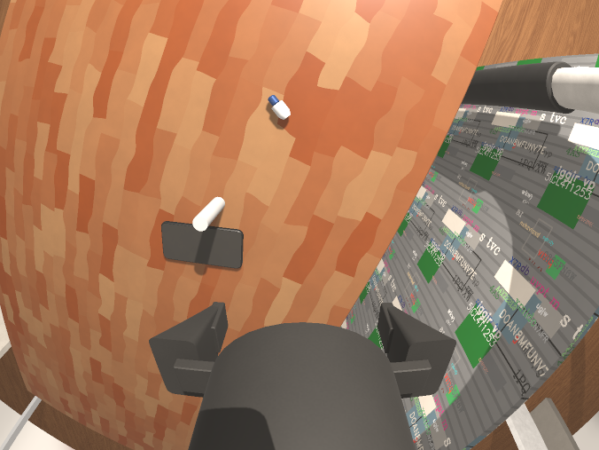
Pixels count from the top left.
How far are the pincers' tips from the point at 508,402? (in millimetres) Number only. 428
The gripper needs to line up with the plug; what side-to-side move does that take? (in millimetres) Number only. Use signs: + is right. -32
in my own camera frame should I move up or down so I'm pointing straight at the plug up
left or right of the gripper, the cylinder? left
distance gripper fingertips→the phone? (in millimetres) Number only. 369
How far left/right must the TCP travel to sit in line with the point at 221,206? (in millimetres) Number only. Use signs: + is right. -122
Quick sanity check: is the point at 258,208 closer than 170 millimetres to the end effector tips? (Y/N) N
